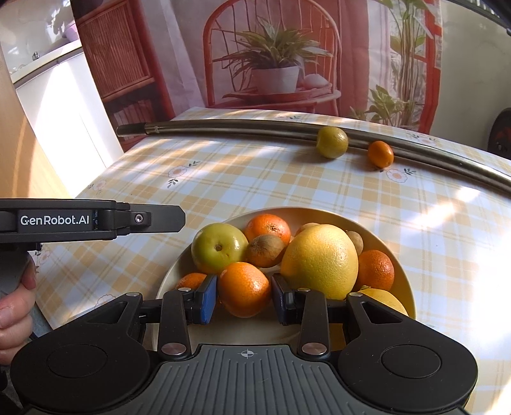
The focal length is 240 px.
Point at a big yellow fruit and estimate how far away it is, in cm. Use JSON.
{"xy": [320, 260], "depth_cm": 14.6}
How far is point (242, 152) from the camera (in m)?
0.370
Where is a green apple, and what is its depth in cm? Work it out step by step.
Position in the image: (219, 245)
Opposite edges: (193, 261), (242, 232)
Apparent size = √((242 − 193)² + (261 − 232)²) = 57 px
Real size ≈ 4.6 cm
Distance from the camera = focal length × real size / apparent size = 240 × 4.6 / 57 = 19.4 cm
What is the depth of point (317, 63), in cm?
58.2
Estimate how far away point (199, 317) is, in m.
0.092
